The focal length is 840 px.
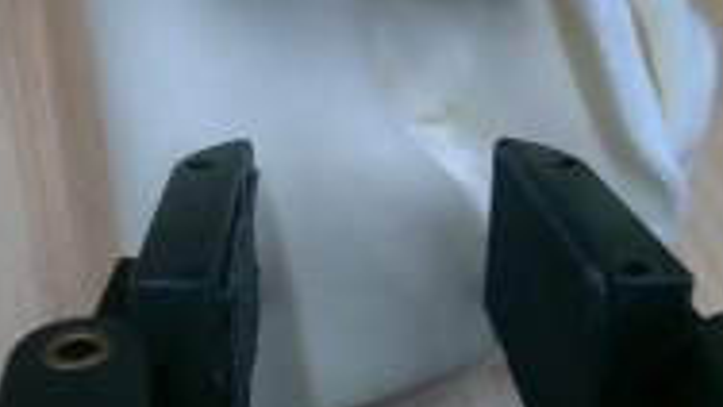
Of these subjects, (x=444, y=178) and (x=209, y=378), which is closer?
(x=209, y=378)

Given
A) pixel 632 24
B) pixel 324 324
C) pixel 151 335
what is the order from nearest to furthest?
1. pixel 151 335
2. pixel 324 324
3. pixel 632 24

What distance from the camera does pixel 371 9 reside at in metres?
0.122

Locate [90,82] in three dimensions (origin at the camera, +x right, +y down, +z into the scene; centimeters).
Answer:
(-4.4, -2.0, 13.1)

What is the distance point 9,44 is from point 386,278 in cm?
7.5

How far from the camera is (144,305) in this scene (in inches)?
2.77

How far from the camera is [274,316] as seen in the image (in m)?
0.100

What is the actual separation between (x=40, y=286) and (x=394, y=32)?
0.063 m

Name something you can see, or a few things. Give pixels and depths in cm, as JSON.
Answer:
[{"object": "cloth", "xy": [263, 55], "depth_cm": 11.5}]

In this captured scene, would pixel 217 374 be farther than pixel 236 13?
No

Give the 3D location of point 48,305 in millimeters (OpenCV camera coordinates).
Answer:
(-45, 15, 118)

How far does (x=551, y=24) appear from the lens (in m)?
0.121

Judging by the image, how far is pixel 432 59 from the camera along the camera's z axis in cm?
11.9

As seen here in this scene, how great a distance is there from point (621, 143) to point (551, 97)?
11mm

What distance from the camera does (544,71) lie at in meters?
0.120

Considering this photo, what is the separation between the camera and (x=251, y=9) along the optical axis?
0.118m

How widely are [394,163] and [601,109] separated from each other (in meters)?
0.031

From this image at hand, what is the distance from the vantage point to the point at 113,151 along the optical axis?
11.9 centimetres
